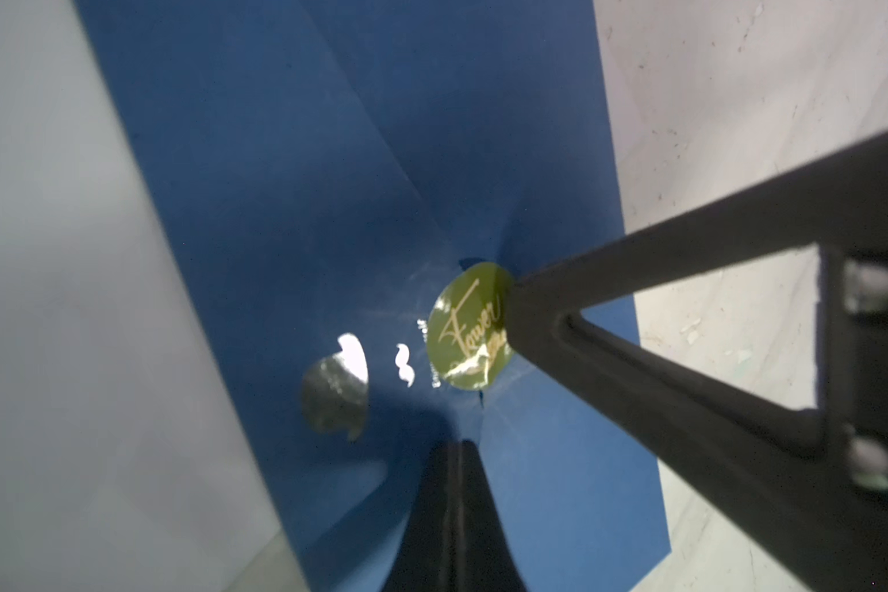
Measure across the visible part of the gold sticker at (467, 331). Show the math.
Actual size: about 2.9 cm
Opposite edges: (465, 270), (469, 390)
Size in pixels = sqrt((469 - 465)^2 + (390 - 270)^2) = 120 px
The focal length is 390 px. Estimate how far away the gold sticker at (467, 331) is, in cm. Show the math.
Distance from the camera = focal length * actual size / size in pixels = 390 * 2.9 / 120 = 9.4 cm
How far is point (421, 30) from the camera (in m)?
0.084
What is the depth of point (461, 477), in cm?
8.0
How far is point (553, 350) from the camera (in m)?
0.088
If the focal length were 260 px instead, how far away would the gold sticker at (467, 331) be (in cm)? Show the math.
Distance from the camera = focal length * actual size / size in pixels = 260 * 2.9 / 120 = 6.3 cm
